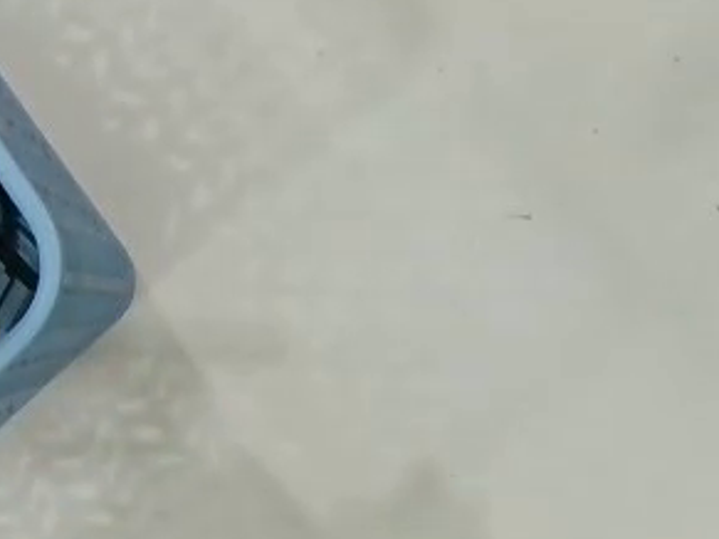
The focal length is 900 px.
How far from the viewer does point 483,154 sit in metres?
0.332

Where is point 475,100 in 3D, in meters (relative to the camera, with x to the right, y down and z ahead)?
(0.043, -0.064, 0.333)

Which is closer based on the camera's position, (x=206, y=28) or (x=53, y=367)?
(x=53, y=367)

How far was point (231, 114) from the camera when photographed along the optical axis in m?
0.331

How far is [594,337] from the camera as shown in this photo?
33.0 cm

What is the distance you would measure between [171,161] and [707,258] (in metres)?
0.210

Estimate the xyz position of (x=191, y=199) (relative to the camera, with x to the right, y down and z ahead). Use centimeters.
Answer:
(-6.3, -2.7, 32.9)

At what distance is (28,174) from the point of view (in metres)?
0.212

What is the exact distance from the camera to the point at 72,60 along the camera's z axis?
1.083 feet

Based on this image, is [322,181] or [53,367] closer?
[53,367]

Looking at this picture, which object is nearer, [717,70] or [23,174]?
[23,174]

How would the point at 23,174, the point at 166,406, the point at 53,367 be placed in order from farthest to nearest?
the point at 166,406 > the point at 53,367 > the point at 23,174

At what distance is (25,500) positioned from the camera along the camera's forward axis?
1.063 feet

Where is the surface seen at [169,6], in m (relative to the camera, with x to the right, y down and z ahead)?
(-0.074, -0.102, 0.332)

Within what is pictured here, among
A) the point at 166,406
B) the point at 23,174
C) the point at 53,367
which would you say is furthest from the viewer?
the point at 166,406

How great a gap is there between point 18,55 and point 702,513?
32.7 cm

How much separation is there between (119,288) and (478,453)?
5.68 inches

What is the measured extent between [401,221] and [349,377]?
61 mm

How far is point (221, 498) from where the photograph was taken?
0.326 m

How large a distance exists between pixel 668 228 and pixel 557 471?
104mm

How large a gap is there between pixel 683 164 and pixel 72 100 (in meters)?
0.238

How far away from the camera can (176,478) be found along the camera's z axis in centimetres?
32.5

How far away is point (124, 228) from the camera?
329 mm
